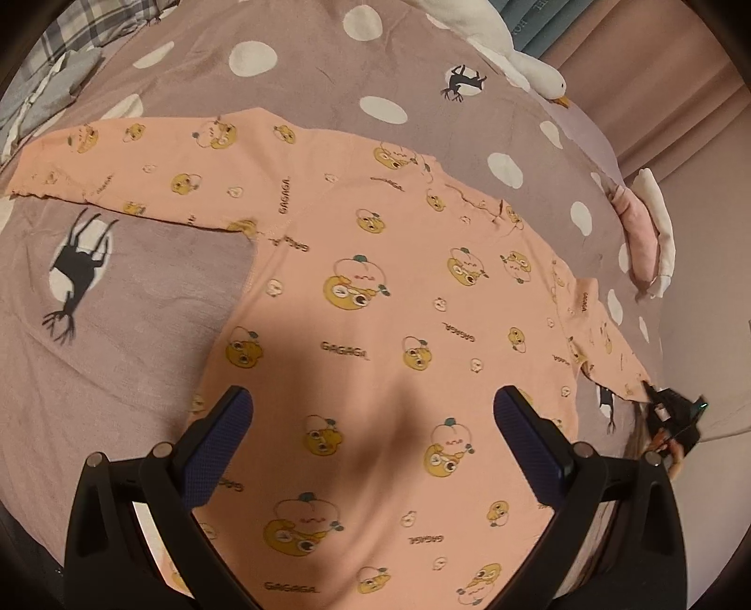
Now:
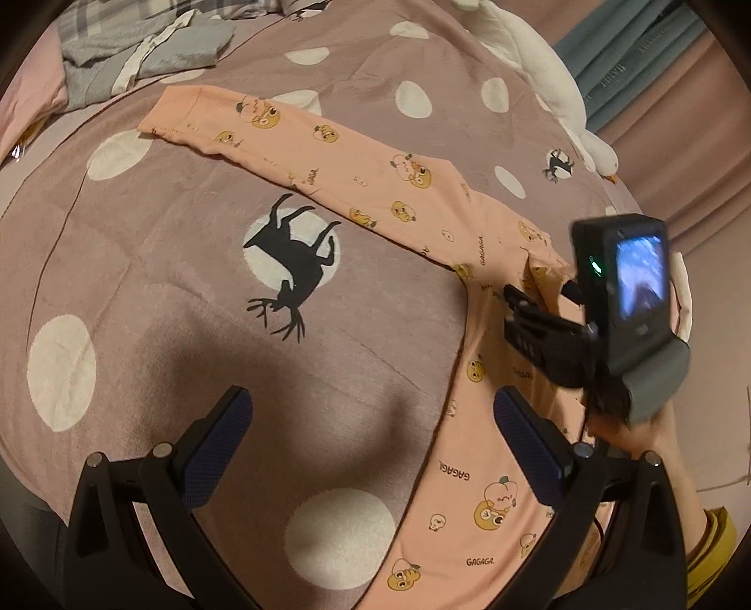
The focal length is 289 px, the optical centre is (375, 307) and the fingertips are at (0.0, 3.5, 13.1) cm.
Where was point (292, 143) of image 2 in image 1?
[102, 156]
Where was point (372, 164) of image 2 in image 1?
[170, 145]
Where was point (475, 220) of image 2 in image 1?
[285, 163]
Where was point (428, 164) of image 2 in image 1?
[234, 119]
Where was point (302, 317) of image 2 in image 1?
[74, 321]
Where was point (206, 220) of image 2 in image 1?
[33, 255]
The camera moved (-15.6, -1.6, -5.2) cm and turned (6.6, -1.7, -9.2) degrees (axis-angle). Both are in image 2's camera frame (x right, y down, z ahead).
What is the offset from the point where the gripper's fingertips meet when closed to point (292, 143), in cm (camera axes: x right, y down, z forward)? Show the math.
In image 1: (102, 156)
Lens distortion: too large to triangulate
Estimated depth ≈ 22.5 cm
Right of the camera ≈ -7.6 cm
Down from the camera ≈ -15.0 cm
From the fingertips = (right, down, depth) - fingertips = (-7.6, -15.0, 22.5) - (0.0, 3.5, 13.1) = (-7.6, -18.5, 9.4) cm
Between the fingers? no
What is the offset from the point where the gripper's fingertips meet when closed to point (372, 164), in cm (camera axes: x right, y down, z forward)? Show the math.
In image 1: (170, 145)
Lens distortion: too large to triangulate
Estimated depth ≈ 25.8 cm
Right of the camera ≈ -0.3 cm
Down from the camera ≈ -14.0 cm
From the fingertips = (right, down, depth) - fingertips = (-0.3, -14.0, 25.8) - (0.0, 3.5, 13.1) = (-0.3, -17.5, 12.7) cm
Between the fingers? no
